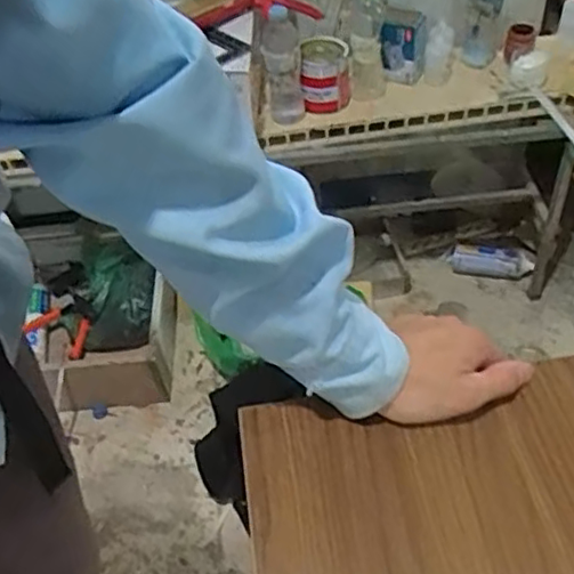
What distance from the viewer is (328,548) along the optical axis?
435mm

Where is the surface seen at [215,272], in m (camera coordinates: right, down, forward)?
(-0.041, -0.008, 0.400)

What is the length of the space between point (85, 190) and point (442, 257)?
1.468m

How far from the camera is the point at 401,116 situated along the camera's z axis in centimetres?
133.2

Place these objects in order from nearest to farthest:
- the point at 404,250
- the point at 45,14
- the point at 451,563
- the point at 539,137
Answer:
the point at 45,14, the point at 451,563, the point at 539,137, the point at 404,250

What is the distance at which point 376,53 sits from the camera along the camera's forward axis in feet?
4.300

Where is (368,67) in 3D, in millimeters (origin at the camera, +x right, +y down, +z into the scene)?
(154, -417, 1337)

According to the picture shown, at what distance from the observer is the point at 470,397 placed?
47.4 centimetres

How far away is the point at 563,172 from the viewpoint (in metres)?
1.472

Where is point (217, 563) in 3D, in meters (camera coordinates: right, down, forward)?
(-0.126, 0.502, 1.289)

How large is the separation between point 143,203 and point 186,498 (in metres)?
1.102

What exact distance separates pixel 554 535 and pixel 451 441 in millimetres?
86

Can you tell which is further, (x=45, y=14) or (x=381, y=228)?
(x=381, y=228)

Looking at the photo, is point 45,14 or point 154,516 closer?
point 45,14

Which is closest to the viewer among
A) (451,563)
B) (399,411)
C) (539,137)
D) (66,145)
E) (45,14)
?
(45,14)

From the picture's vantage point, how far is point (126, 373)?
1416 millimetres

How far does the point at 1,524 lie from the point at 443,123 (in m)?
1.041

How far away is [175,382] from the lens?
1563 mm

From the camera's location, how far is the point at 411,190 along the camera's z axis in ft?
6.169

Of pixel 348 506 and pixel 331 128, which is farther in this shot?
pixel 331 128

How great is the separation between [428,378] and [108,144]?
25.2cm

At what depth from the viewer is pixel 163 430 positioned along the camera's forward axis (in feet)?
4.903

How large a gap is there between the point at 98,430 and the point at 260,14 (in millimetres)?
902
